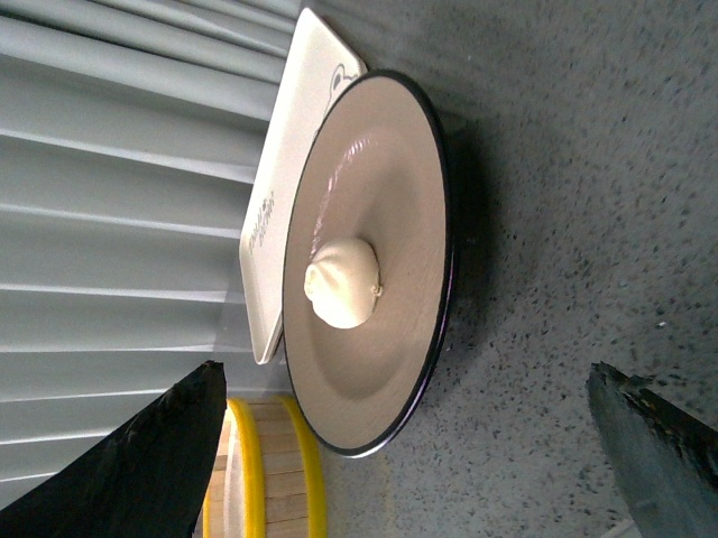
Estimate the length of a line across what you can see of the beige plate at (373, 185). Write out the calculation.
True size ≈ 20.3 cm
Opposite edges: (344, 454), (394, 73)
Size in pixels = sqrt((394 - 344)^2 + (454 - 73)^2) = 384 px
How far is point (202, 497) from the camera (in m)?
0.089
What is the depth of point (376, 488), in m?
0.303
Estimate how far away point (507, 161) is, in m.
0.216
